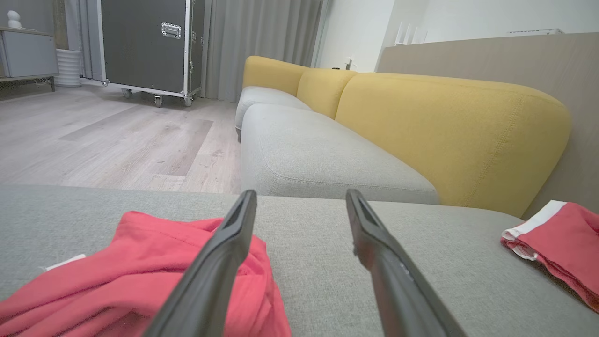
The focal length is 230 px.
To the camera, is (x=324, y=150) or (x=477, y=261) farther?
(x=324, y=150)

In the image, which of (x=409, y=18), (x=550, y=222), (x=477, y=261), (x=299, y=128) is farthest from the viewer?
(x=409, y=18)

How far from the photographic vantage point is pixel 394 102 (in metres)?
1.021

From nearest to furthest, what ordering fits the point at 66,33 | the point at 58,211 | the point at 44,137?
the point at 58,211 → the point at 44,137 → the point at 66,33

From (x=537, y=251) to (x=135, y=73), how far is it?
266.1cm

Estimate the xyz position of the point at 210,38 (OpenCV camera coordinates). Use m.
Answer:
(-1.141, -1.810, 2.895)

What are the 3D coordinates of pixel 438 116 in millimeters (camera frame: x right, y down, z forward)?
(480, -216, 782)

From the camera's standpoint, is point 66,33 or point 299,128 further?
point 66,33

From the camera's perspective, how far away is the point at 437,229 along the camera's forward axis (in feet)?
1.167

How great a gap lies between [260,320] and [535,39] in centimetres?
124.7

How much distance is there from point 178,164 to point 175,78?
1320 millimetres

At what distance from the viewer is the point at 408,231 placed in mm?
329

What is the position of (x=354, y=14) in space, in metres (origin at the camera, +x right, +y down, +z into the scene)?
(0.524, -1.566, 2.130)

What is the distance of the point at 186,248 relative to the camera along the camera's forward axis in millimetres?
174

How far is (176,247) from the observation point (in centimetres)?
17.4

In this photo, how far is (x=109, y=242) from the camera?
209 mm

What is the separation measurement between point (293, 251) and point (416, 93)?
917 mm

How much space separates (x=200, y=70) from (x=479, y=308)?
10.822 feet

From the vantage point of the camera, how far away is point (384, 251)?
7.4cm

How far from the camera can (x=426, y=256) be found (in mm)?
278

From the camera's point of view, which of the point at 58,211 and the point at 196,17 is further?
the point at 196,17

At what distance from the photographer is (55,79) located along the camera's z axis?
2050mm

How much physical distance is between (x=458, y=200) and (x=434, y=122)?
0.284 m
